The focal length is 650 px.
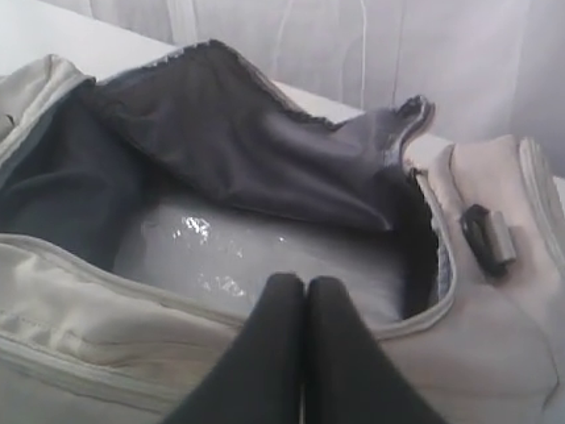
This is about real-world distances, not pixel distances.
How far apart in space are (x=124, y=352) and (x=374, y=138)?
0.244 m

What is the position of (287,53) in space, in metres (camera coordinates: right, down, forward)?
(0.008, -0.247, 0.992)

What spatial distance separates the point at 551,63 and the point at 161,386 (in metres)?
0.608

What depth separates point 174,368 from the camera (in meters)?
0.349

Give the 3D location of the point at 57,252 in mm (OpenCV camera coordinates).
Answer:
(-130, 23, 388)

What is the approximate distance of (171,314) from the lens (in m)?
0.336

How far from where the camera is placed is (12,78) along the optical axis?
543 millimetres

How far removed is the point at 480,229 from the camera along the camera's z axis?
405 millimetres

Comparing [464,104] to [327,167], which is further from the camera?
[464,104]

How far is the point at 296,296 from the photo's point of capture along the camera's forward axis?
0.107 m

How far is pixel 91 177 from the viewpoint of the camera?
1.557 feet

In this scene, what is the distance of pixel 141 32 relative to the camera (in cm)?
116.1

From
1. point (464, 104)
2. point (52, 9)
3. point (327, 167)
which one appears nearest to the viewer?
point (327, 167)

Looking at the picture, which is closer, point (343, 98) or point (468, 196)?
point (468, 196)

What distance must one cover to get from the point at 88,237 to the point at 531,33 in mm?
560

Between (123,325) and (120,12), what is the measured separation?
947 millimetres

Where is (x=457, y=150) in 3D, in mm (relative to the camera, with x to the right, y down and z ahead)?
(128, -45, 468)

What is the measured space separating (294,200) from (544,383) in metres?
0.255

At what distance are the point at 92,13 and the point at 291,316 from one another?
122.9cm

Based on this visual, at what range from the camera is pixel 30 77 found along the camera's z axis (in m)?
0.543

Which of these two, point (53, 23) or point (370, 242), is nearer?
point (370, 242)

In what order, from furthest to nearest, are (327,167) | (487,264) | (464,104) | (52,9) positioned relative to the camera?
(52,9) → (464,104) → (327,167) → (487,264)

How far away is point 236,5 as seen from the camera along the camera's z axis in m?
1.001
